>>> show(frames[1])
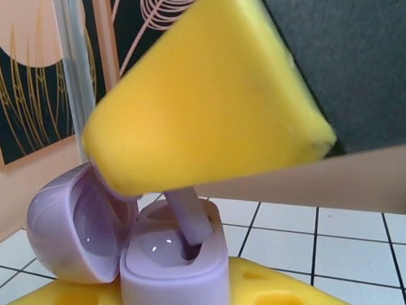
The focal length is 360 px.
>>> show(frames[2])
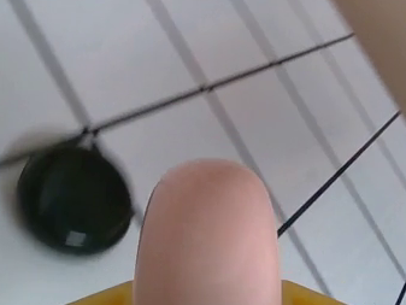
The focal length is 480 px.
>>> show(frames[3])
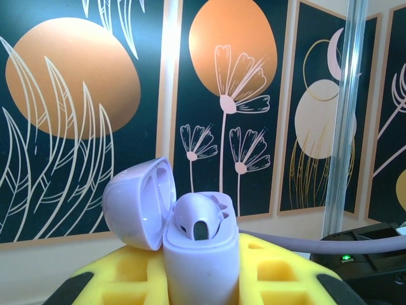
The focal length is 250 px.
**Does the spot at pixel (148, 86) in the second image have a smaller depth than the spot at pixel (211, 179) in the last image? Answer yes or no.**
yes

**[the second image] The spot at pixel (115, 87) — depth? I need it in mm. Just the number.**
253

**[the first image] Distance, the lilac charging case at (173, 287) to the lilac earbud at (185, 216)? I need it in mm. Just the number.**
16

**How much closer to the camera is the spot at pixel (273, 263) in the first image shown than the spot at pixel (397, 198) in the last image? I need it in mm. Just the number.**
195

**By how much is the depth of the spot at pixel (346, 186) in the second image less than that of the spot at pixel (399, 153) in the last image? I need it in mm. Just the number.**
321

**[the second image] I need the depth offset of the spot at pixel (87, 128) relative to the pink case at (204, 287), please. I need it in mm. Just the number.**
168

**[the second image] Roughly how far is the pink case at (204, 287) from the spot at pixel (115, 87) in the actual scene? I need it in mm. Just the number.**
204

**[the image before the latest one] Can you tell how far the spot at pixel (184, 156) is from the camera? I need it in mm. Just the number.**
268

